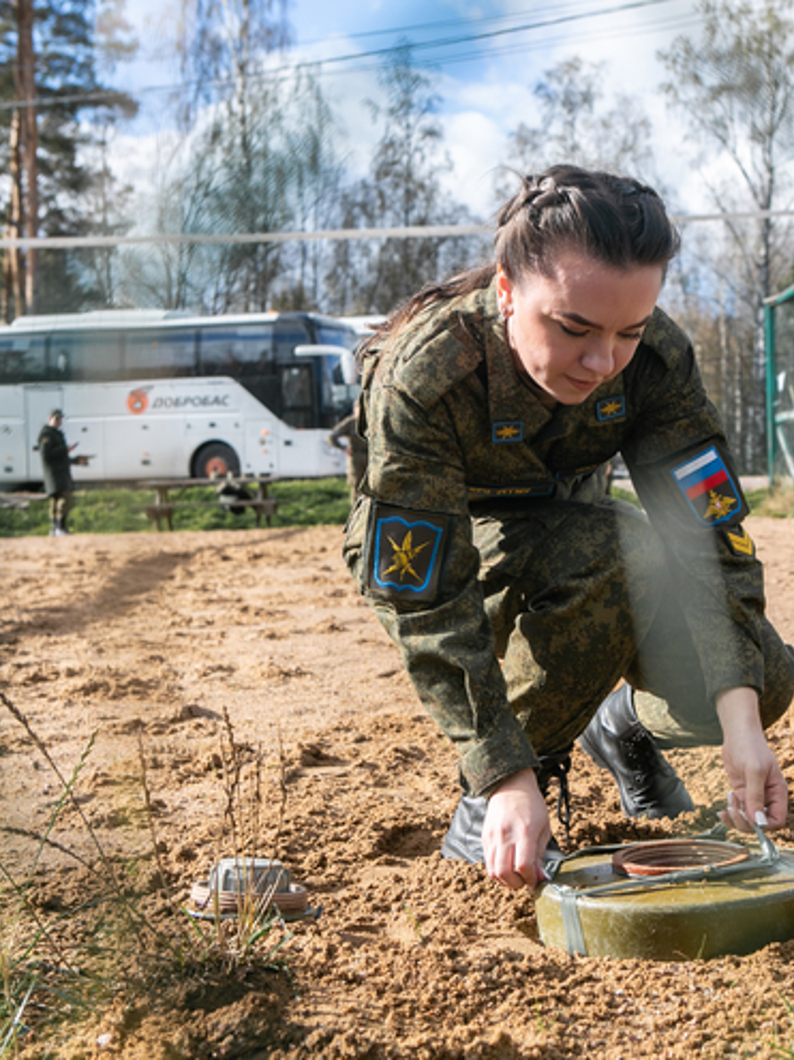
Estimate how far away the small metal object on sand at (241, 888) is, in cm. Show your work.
Edges: (189, 892), (307, 892)
True size ≈ 16.1 cm
Apparent size = 307 - 189 = 118 px
Focal length ≈ 1140 px
Distance = focal length × true size / apparent size = 1140 × 16.1 / 118 = 155.5 cm
